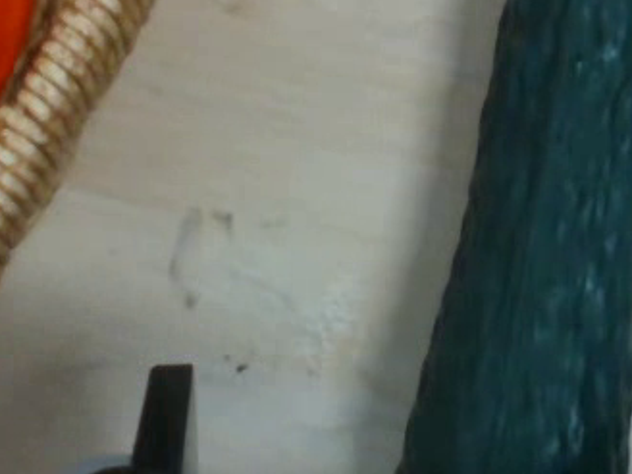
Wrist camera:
> Find the cucumber. Give the pixel, then the depth in centimeters.
(569, 241), 20 centimeters
